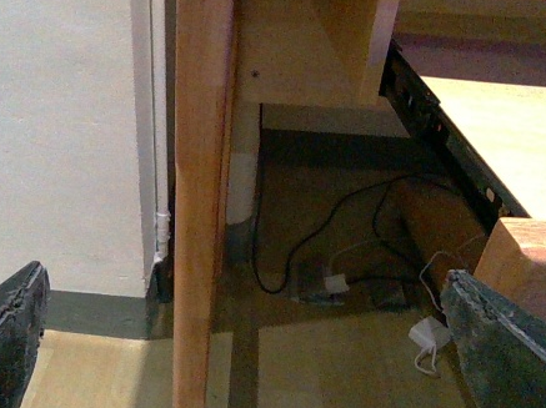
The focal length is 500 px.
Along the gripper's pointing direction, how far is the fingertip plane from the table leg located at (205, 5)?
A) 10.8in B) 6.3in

A

